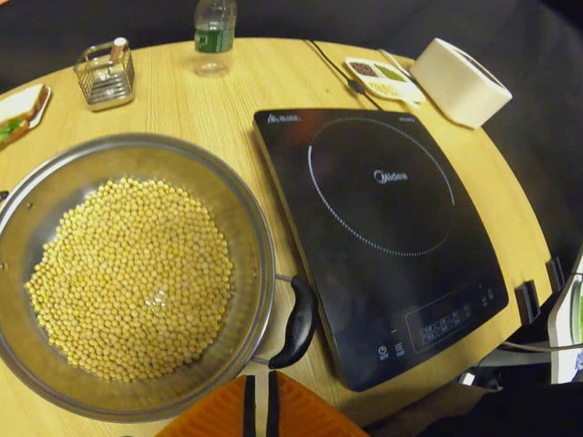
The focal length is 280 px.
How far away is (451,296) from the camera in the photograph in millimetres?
273

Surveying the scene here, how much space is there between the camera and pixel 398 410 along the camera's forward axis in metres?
0.241

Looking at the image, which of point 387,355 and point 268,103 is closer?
point 387,355

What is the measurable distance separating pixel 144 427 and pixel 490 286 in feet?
1.477

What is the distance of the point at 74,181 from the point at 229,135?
211 mm

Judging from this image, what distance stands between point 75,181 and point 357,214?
0.295 meters

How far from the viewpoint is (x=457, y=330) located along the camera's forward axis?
25.9cm

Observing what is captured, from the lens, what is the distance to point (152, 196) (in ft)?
0.865

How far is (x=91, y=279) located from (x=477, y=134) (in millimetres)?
814

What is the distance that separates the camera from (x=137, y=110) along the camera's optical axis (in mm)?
350

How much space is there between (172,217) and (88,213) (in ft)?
0.315

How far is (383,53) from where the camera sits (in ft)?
2.103

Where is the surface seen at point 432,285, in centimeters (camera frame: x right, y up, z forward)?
(15.8, -7.7, 27.2)

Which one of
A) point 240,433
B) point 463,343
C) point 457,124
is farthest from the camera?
point 457,124

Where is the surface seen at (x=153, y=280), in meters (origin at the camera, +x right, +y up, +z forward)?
(-0.130, -0.065, 0.235)

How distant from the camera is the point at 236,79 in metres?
0.427

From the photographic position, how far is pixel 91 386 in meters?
0.150

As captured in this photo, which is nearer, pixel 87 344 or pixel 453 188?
pixel 87 344

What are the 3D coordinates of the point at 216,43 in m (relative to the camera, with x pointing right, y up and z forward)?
(-0.104, 0.318, 0.348)

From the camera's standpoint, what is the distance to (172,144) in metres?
0.233

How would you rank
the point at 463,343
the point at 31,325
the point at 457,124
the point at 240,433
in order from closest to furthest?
the point at 240,433 → the point at 31,325 → the point at 463,343 → the point at 457,124

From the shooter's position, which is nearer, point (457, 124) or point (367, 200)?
point (367, 200)

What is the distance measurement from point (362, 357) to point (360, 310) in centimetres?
5.1
